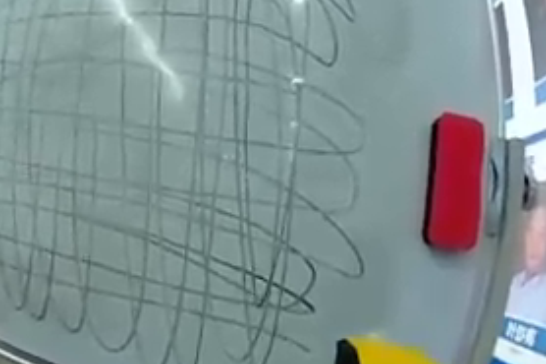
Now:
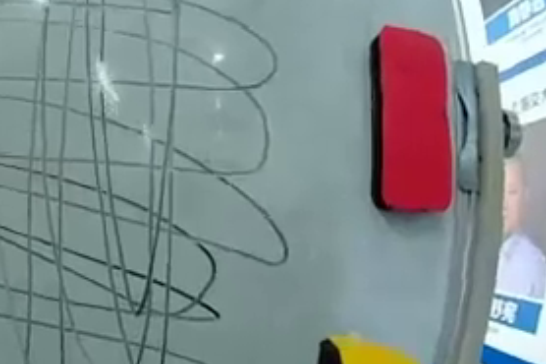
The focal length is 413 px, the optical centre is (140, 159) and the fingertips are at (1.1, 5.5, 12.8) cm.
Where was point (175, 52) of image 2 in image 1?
[297, 123]
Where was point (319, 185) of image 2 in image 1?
[388, 224]
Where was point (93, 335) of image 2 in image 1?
[225, 320]
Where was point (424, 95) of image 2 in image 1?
[465, 165]
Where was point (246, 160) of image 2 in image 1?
[341, 204]
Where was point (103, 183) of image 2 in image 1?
[243, 214]
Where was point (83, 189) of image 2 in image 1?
[229, 217]
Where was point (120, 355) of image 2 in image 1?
[243, 336]
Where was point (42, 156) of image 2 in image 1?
[200, 191]
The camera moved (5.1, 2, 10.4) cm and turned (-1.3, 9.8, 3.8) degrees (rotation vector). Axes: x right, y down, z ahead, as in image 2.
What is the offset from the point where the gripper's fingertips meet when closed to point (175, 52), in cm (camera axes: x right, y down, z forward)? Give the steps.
In image 1: (297, 123)
Lens distortion: small
Corrected for the turn = (297, 123) rotated by (1.3, -9.8, -3.8) degrees = (218, 108)
Disparity in y = 108 - 52 = 56 px
Pixels from centre = 108 - 159 = -51 px
Depth = (focal length · move down - pixels from centre · move ahead) / disparity = (413 · 2 - (-51) · 10.4) / 56 = (826 - (-530.4)) / 56 = 1356.4 / 56 = 24.2 cm
Right of the camera ≈ 2.1 cm
Down from the camera ≈ -6.5 cm
From the fingertips = (right, down, depth) - fingertips = (2.1, -6.5, 24.2) - (1.1, 5.5, 12.8) = (1.0, -12.0, 11.4) cm
Would the fingertips close on that exact spot? no
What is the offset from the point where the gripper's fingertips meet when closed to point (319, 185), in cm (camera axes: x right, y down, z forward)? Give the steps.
In image 1: (388, 224)
Lens distortion: too large to triangulate
Depth ≈ 22.2 cm
Right of the camera ≈ 10.3 cm
Down from the camera ≈ 1.5 cm
From the fingertips = (right, down, depth) - fingertips = (10.3, 1.5, 22.2) - (1.1, 5.5, 12.8) = (9.2, -4.0, 9.4) cm
Would the fingertips close on that exact spot? no
